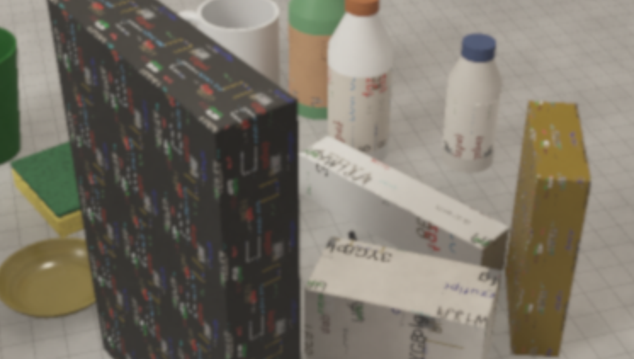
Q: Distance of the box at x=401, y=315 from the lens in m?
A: 0.745 meters
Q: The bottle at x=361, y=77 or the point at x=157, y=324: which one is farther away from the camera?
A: the bottle at x=361, y=77
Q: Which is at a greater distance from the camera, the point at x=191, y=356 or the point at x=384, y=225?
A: the point at x=384, y=225
